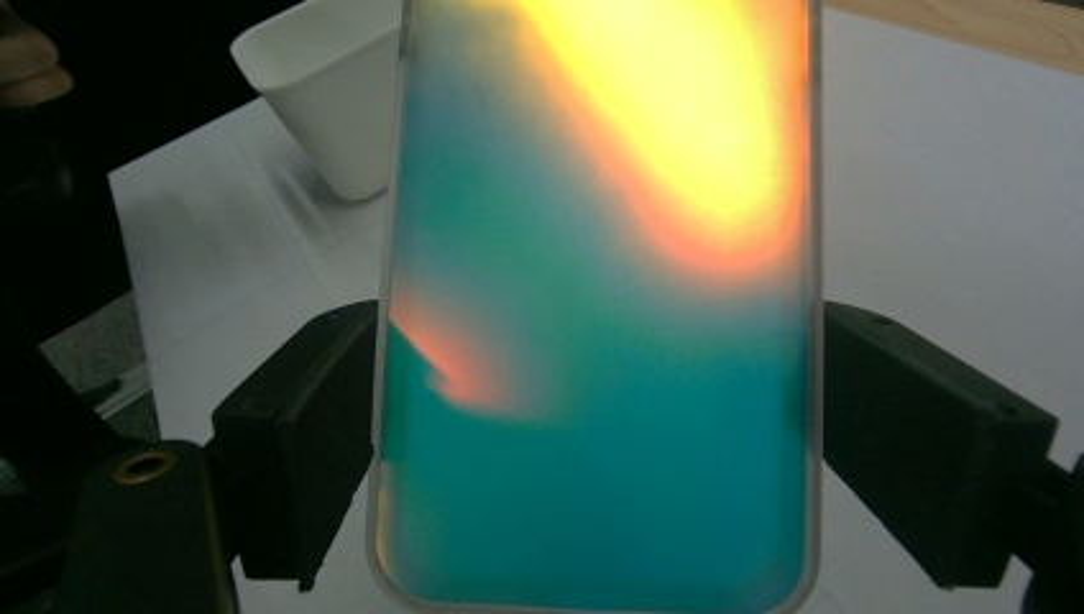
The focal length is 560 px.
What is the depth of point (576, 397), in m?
0.080
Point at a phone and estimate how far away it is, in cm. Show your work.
Pixel: (591, 479)
Endpoints: (382, 305), (819, 305)
Size in the image = 819 − 382 = 437 px
True size ≈ 6.5 cm
Distance = focal length × true size / size in the image = 560 × 6.5 / 437 = 8.3 cm
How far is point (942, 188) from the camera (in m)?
0.274
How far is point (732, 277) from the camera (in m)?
0.082
